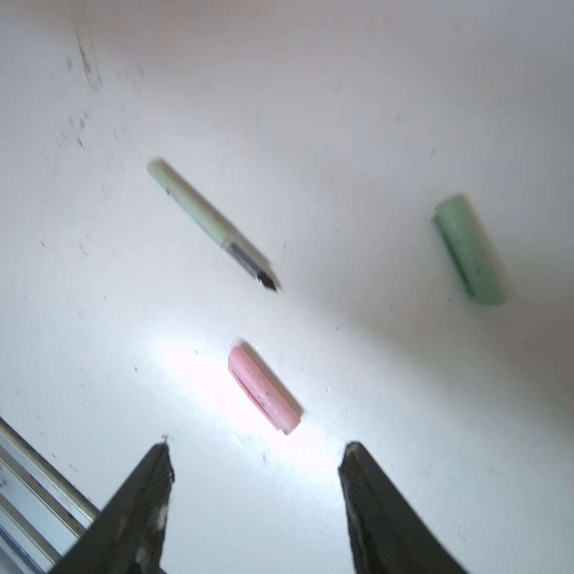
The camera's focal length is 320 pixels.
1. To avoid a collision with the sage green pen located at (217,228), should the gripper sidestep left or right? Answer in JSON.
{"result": "right"}
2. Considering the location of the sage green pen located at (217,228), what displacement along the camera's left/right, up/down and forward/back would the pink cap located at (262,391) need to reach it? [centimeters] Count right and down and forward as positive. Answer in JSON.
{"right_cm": -2.9, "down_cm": -9.5, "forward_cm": 1.5}
